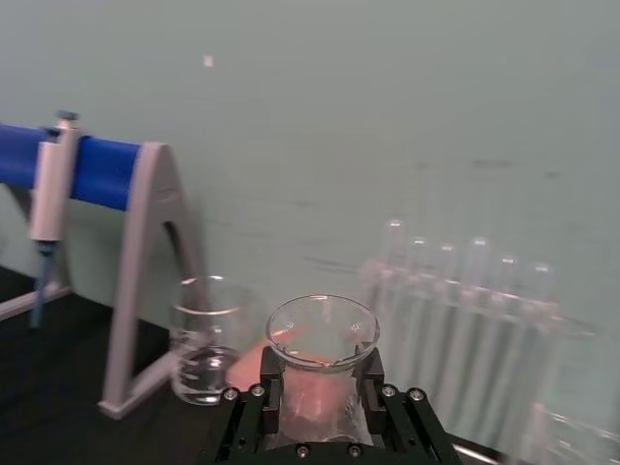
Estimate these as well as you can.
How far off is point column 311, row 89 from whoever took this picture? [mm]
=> about 401 mm
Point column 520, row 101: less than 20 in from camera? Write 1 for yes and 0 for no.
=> 1
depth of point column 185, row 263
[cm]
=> about 46.5 cm
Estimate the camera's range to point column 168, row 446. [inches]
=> about 14.8 in
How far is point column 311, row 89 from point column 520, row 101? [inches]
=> about 7.5 in
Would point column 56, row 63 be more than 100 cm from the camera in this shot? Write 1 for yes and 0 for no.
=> 0
